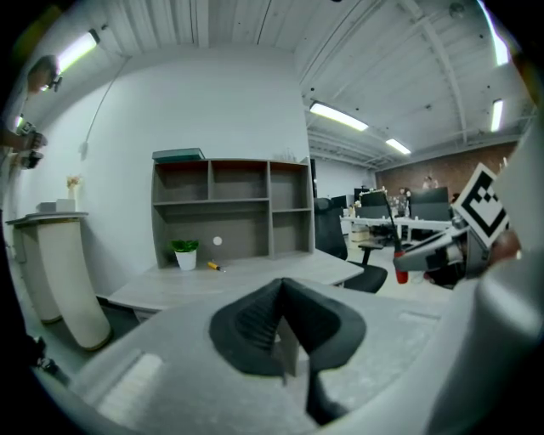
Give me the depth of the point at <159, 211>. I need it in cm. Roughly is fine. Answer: 55 cm
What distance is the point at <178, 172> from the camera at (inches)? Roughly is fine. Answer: 25 in
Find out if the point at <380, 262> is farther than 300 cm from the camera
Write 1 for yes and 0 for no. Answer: 0
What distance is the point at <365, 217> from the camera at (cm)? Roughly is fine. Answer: 233 cm
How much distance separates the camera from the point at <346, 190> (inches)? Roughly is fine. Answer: 158 in
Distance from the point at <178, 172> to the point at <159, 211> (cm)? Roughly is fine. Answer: 25 cm
